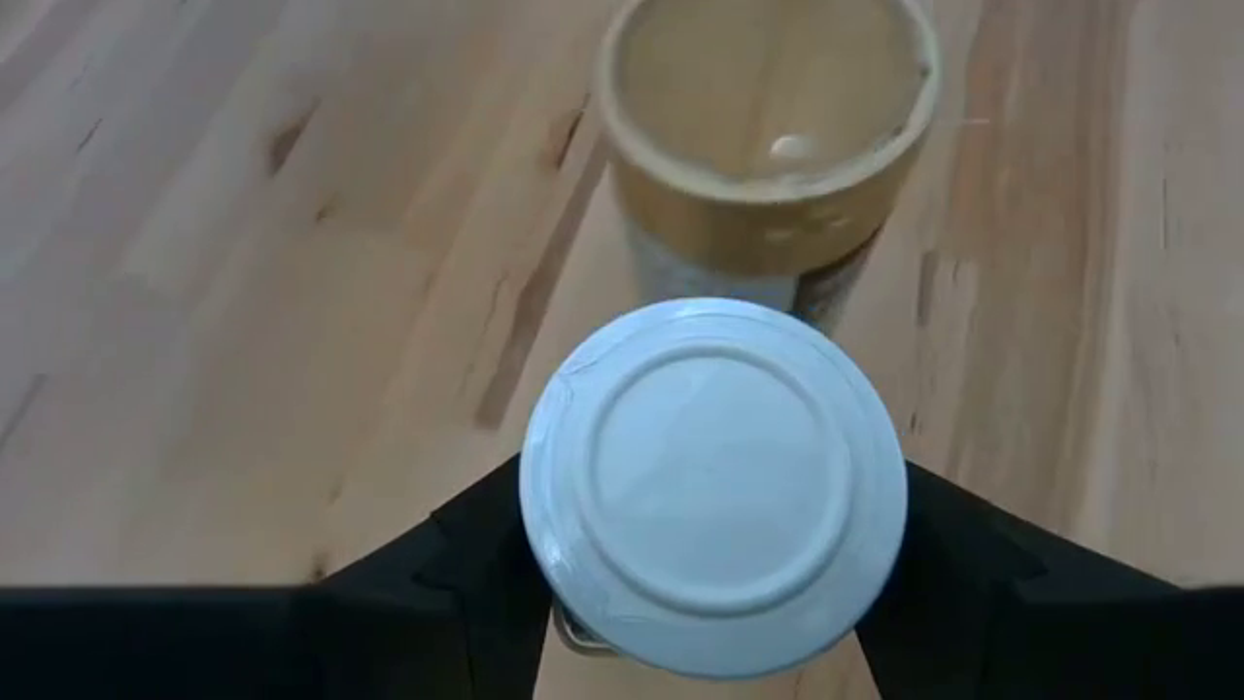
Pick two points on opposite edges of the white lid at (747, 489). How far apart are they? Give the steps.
True span ~ 4.5 cm
Opposite edges: (521, 489), (904, 489)
Apparent span = 904 - 521 = 383 px
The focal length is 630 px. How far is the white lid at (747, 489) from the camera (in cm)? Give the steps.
Depth = focal length * true span / apparent span = 630 * 4.5 / 383 = 7.4 cm
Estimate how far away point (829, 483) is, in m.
0.071
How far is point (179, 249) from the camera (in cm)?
24.7
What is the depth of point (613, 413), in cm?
7.5
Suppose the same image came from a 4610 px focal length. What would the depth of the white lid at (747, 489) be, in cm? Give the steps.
Depth = focal length * true span / apparent span = 4610 * 4.5 / 383 = 54.2 cm
